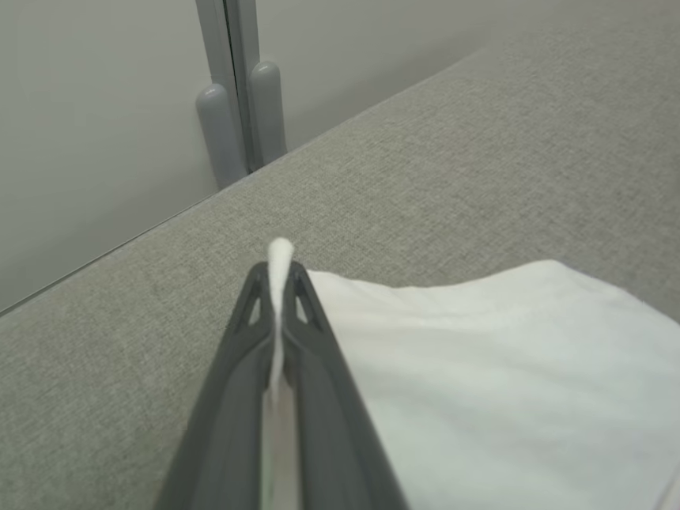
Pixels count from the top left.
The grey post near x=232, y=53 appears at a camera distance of 373 mm.
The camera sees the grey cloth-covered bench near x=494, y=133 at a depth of 202 mm.
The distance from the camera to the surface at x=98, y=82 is 308 mm.
